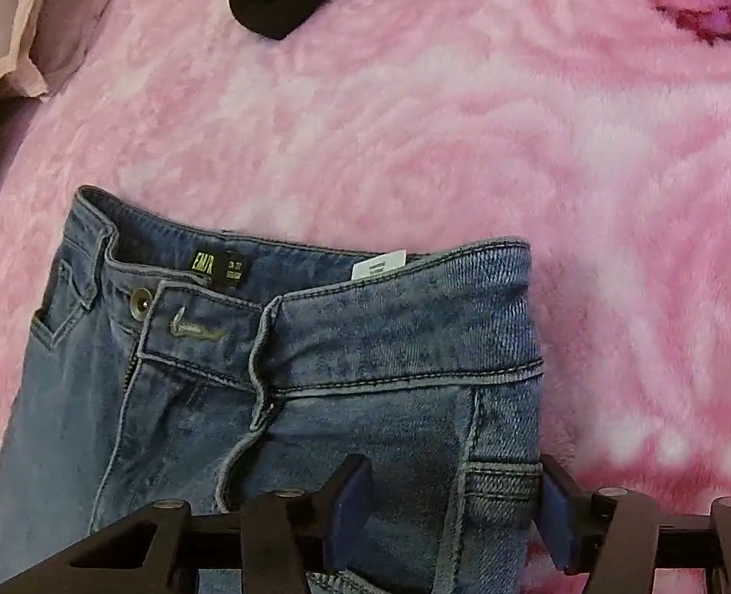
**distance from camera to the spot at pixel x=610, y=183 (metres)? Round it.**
Around 0.17 metres.

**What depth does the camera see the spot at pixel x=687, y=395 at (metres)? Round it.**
Around 0.14 metres.

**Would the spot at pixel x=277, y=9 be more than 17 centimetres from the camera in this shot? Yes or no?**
Yes.

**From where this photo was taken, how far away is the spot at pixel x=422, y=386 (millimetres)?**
Around 147 millimetres.

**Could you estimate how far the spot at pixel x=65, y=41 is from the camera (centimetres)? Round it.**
Around 57 centimetres.

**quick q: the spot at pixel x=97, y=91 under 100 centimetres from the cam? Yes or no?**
Yes.

